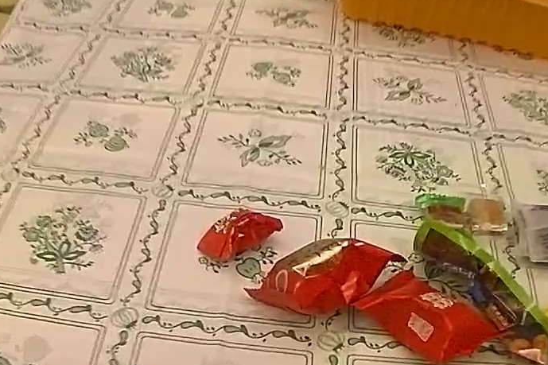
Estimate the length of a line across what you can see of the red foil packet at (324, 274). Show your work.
Actual size ~ 3.6 cm
Edges: (302, 249), (351, 305)
Size in pixels = sqrt((351 - 302)**2 + (305 - 249)**2) = 74 px
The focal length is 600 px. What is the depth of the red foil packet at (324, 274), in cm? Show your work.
Depth = focal length * actual size / size in pixels = 600 * 3.6 / 74 = 29.2 cm
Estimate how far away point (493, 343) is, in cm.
29.7
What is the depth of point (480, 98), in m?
0.45
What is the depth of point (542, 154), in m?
0.41
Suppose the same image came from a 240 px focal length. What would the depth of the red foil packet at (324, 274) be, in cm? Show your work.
Depth = focal length * actual size / size in pixels = 240 * 3.6 / 74 = 11.7 cm
